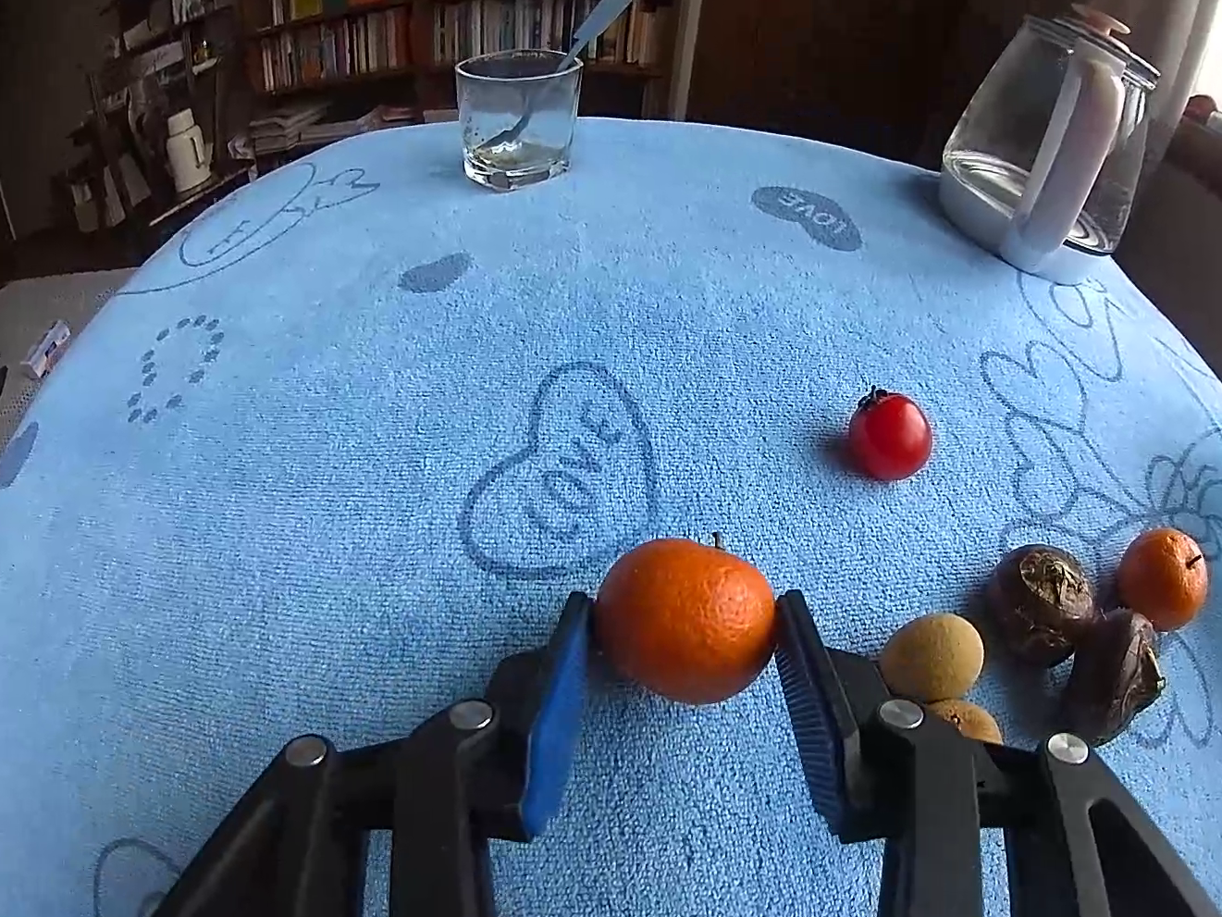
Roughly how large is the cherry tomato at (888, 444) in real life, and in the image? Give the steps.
Real span ≈ 3.0 cm
Endpoints: (882, 481), (898, 393)
Apparent span = √((898 - 882)² + (481 - 393)²) = 89 px
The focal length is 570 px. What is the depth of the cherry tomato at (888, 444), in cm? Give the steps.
Distance = focal length × real span / apparent span = 570 × 3.0 / 89 = 19.2 cm
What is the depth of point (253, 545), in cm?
13.3
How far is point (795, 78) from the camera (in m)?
1.52
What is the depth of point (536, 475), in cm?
16.7
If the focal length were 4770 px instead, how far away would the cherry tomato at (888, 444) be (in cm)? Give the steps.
Distance = focal length × real span / apparent span = 4770 × 3.0 / 89 = 160.8 cm
